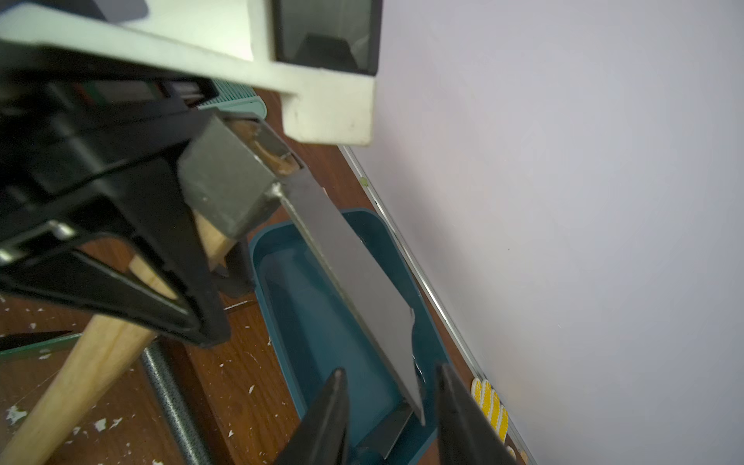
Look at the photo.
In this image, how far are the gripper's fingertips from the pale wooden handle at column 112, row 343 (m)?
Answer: 0.130 metres
